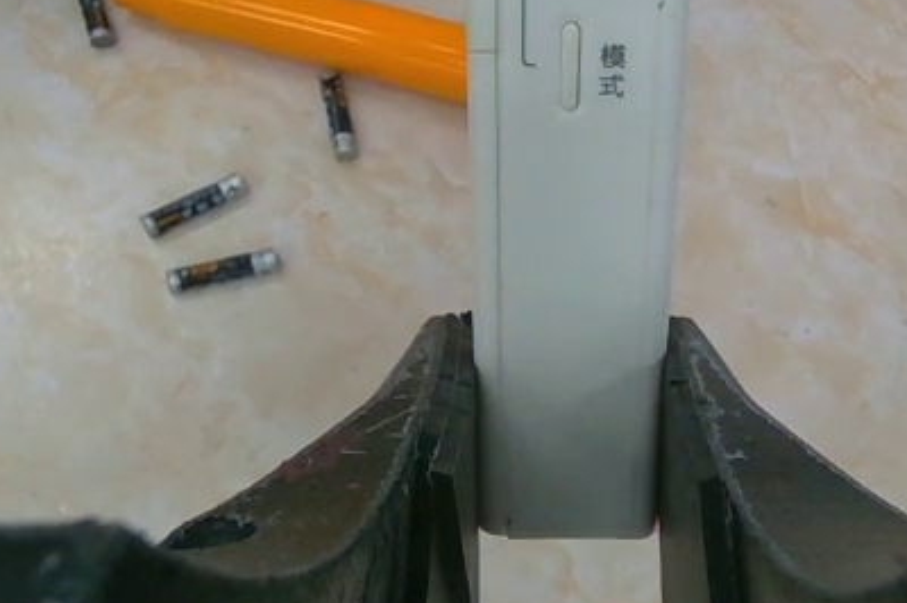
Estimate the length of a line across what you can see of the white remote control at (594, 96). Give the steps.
Real span ≈ 2.4 cm
Opposite edges: (470, 96), (681, 96)
Apparent span = 681 − 470 = 211 px
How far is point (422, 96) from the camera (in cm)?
45.7
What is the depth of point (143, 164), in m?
0.410
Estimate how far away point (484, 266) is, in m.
0.119
